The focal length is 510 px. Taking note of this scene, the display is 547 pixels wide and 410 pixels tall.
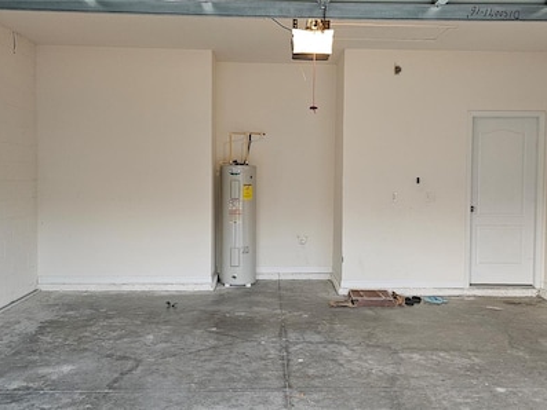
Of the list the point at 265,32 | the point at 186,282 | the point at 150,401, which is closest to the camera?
the point at 150,401

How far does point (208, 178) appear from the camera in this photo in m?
6.07

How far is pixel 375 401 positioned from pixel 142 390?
1469mm

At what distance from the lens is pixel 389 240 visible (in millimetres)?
5869

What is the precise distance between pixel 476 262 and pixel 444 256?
41cm

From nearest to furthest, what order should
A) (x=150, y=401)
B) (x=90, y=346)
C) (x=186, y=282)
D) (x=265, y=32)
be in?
(x=150, y=401), (x=90, y=346), (x=265, y=32), (x=186, y=282)

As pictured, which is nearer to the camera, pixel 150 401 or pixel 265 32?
pixel 150 401

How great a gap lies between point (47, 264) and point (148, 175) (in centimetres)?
156

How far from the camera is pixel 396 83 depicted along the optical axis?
578 cm

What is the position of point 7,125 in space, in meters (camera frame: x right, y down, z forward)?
(-2.69, -0.81, 5.35)

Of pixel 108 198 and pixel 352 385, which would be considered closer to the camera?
pixel 352 385

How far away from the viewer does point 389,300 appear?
17.5 ft

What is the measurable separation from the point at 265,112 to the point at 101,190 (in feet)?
7.30

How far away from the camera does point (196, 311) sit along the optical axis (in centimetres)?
521

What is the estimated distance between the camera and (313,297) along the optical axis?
5.74 meters

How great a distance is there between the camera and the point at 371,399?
310 centimetres

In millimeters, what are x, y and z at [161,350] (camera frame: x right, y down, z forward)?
(-870, 1139, 4051)

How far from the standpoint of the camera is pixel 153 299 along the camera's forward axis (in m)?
5.73

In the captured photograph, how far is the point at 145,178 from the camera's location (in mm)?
6084

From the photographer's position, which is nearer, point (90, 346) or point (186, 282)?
point (90, 346)

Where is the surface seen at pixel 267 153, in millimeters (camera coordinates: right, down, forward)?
(-66, -671, 6630)

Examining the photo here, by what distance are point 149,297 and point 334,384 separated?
305cm

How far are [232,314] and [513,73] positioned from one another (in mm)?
4129
